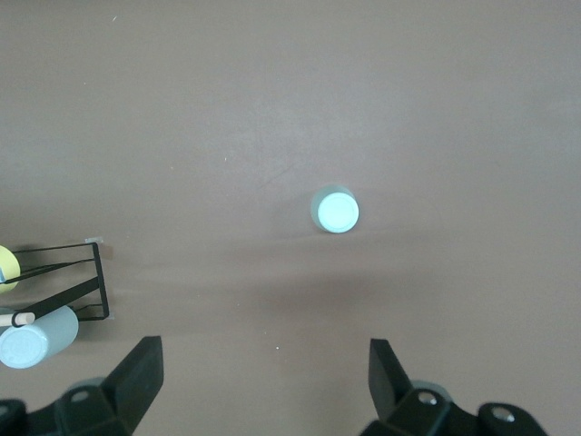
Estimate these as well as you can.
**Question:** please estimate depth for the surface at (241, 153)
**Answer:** 0.560 meters.

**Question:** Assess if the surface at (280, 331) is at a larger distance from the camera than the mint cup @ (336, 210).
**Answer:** Yes.

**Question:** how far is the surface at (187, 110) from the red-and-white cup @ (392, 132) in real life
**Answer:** This photo doesn't show any red-and-white cup.

